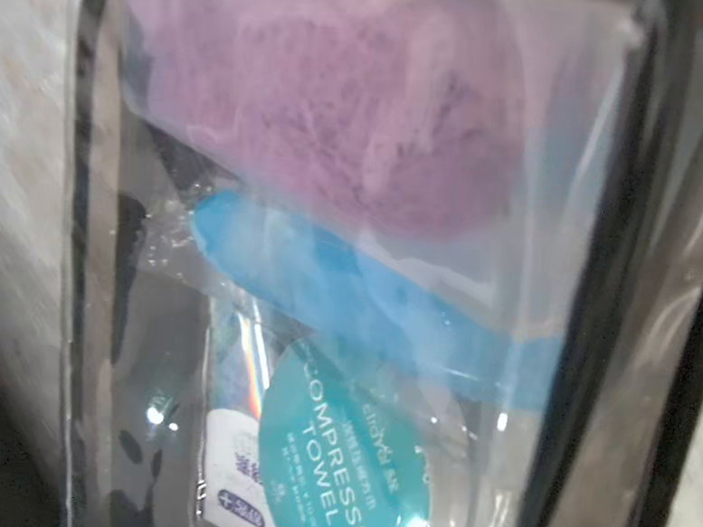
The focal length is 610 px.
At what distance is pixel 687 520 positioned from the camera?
0.382 feet

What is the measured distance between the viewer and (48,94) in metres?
0.249

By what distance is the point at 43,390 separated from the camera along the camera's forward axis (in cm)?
26.6

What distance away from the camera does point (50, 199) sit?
0.254 metres
